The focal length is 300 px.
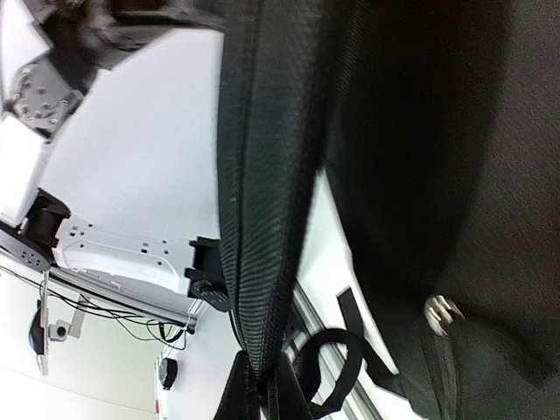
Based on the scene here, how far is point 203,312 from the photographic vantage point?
26.29 inches

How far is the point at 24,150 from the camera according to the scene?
20.8 cm

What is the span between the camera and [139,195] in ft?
1.778

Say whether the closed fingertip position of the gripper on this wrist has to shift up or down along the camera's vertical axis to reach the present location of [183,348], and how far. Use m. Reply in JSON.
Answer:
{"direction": "down", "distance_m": 0.292}

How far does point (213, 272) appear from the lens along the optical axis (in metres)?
0.387

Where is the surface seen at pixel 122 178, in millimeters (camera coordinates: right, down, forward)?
(-285, -60, 517)

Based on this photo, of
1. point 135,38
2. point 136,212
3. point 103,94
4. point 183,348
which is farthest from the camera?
point 183,348

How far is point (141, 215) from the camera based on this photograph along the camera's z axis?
0.562m

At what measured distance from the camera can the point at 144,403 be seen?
1368 mm

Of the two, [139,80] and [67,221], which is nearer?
[67,221]

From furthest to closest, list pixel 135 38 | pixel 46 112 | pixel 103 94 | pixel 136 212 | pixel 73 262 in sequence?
pixel 136 212, pixel 103 94, pixel 73 262, pixel 46 112, pixel 135 38

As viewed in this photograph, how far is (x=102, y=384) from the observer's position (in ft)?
4.161

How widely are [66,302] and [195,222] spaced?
15.05 inches

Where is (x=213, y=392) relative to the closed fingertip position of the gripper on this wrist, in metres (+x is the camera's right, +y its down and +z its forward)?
(-0.118, 0.296, 0.404)

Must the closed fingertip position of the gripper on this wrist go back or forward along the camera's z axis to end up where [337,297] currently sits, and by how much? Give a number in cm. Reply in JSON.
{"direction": "forward", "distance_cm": 28.7}

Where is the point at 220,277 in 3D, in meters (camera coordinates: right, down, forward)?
(-0.070, 0.088, 0.386)

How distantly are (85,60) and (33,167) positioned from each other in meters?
0.128

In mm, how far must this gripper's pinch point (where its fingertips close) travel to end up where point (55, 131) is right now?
240

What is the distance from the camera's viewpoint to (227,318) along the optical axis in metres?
0.575

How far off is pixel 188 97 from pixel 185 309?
0.476m

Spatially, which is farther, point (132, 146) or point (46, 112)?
point (132, 146)

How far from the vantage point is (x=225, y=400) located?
6.7 cm

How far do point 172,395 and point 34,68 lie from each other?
734 mm

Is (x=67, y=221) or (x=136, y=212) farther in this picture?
(x=136, y=212)

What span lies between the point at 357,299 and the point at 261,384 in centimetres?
30.3

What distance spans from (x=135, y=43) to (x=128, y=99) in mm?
353

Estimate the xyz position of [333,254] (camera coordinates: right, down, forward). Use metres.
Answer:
(0.086, 0.062, 0.424)
